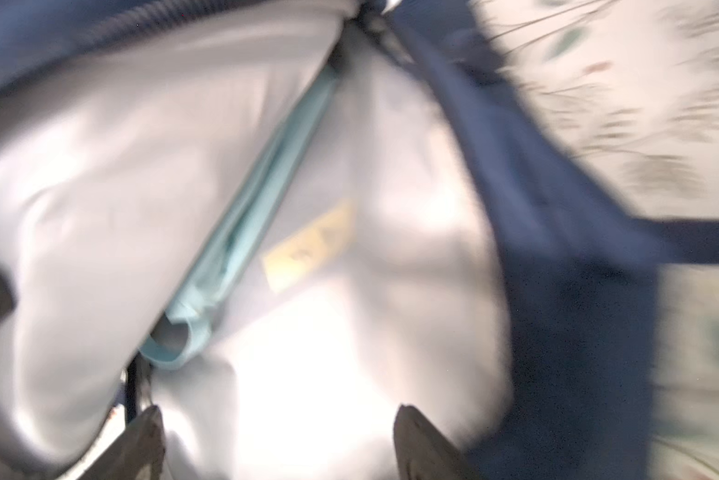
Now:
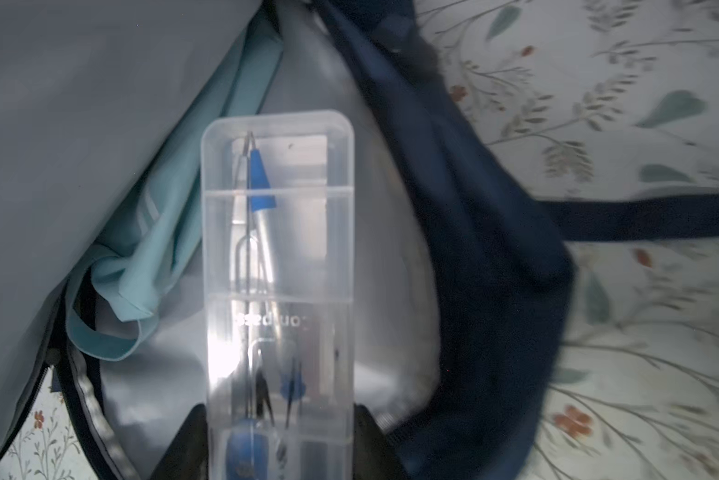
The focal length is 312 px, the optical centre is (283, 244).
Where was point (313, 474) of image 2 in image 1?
moved
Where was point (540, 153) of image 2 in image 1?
[622, 169]
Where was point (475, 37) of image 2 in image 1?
[531, 60]
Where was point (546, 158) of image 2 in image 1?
[633, 173]
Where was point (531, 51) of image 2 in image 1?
[606, 66]
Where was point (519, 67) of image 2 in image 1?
[592, 83]
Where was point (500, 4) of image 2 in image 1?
[563, 26]
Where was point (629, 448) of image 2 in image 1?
out of view
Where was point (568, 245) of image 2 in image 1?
[673, 270]
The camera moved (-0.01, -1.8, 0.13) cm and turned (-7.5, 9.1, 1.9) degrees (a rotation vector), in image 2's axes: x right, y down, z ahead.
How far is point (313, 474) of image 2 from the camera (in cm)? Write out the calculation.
Match in image 1: it moved, so can't triangulate
Estimated depth ≈ 7.6 cm
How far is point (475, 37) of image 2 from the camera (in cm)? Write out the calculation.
Match in image 1: (531, 60)
Lens distortion: small, but non-square pixels can throw off triangulation
Estimated depth ≈ 24.4 cm
